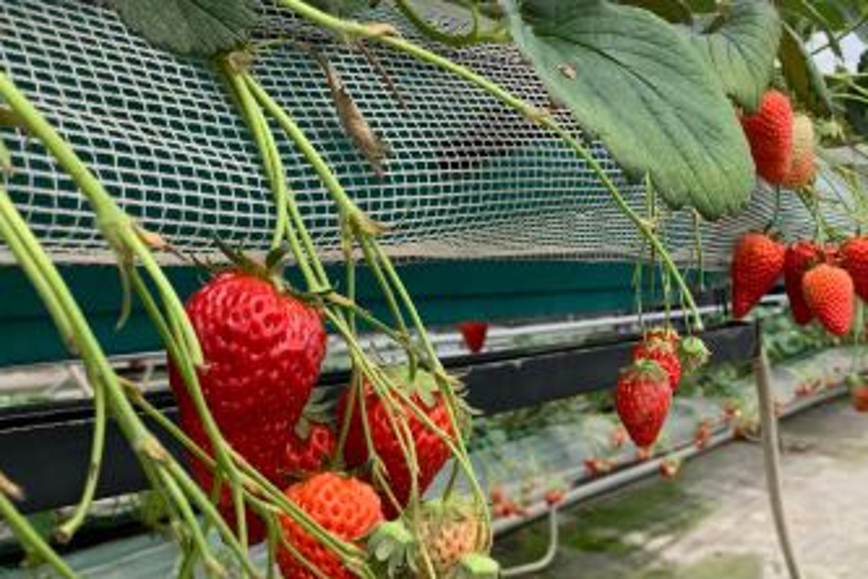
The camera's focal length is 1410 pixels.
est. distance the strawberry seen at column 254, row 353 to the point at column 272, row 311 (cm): 1.4
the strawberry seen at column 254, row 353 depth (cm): 41.8
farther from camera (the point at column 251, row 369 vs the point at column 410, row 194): point at column 410, row 194
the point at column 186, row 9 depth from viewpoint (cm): 42.2
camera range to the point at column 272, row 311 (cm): 42.0
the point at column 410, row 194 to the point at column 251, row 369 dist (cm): 22.5
